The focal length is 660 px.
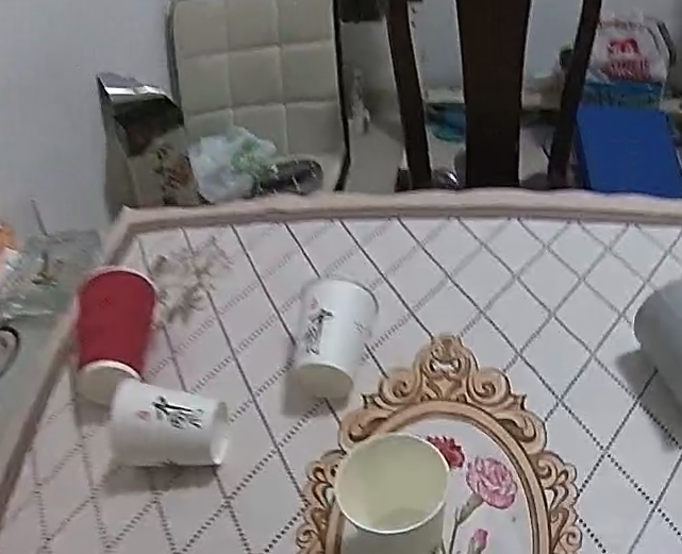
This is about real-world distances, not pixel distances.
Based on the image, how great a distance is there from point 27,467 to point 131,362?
0.147 meters

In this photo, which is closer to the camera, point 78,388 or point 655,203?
point 78,388

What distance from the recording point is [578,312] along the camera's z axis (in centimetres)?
58.3

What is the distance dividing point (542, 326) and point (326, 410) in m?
0.210

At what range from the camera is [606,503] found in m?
0.428

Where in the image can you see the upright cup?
(392, 502)

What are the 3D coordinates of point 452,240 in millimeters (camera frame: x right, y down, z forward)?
(117, -39, 691)

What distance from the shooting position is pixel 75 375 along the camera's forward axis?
24.99 inches

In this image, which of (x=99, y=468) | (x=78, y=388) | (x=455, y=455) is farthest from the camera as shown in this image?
(x=78, y=388)

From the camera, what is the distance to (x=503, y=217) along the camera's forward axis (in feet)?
2.337

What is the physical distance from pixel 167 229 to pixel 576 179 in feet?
4.040

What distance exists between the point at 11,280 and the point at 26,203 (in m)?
0.111

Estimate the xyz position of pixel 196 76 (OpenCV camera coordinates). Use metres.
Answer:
(-0.355, -0.466, 1.456)

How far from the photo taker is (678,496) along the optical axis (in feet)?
1.375

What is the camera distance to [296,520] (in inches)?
18.46

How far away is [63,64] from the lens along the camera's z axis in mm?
1052

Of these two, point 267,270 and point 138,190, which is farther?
point 138,190

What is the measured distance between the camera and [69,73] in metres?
1.080
